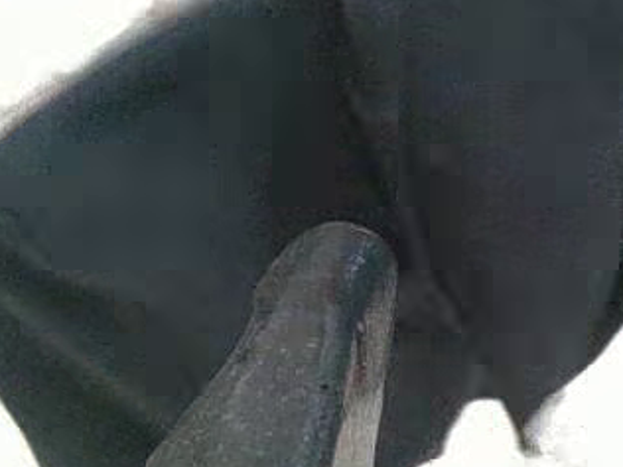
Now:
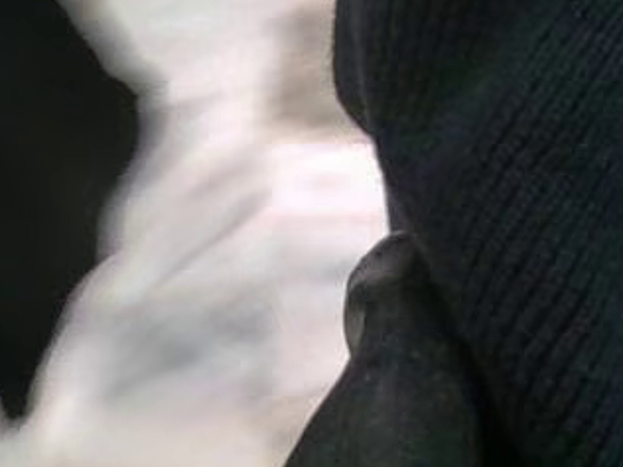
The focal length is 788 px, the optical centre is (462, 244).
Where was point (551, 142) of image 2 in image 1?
moved
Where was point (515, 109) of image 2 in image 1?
moved
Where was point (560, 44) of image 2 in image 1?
moved
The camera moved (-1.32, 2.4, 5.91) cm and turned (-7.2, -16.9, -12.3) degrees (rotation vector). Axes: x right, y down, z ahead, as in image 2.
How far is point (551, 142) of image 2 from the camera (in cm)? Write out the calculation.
In image 1: it moved, so can't triangulate
Depth ≈ 6.2 cm
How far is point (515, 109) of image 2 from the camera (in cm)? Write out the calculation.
In image 1: it moved, so can't triangulate
Depth ≈ 6.2 cm
